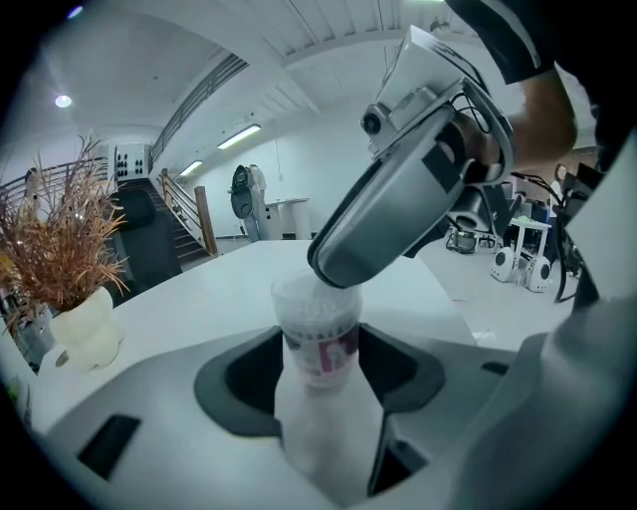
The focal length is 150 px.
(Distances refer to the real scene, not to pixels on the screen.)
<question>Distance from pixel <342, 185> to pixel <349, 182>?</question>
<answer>I'd say 13.0 centimetres.</answer>
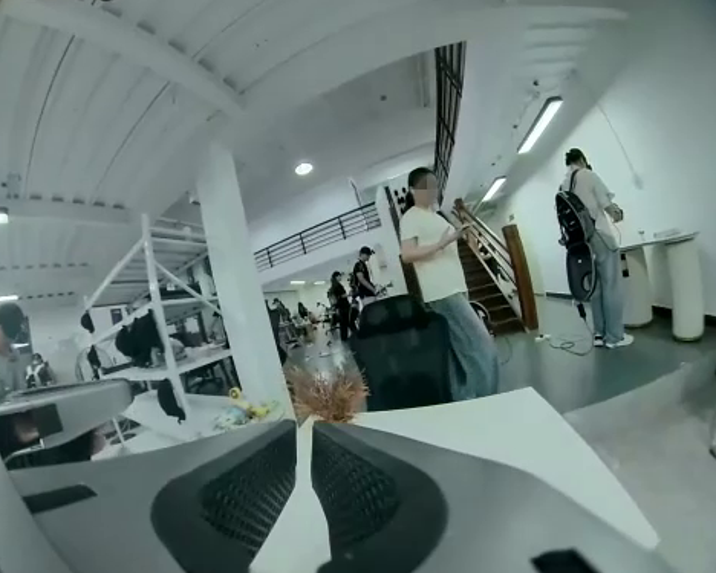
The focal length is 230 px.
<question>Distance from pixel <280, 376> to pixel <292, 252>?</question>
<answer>I'd say 580.2 centimetres.</answer>
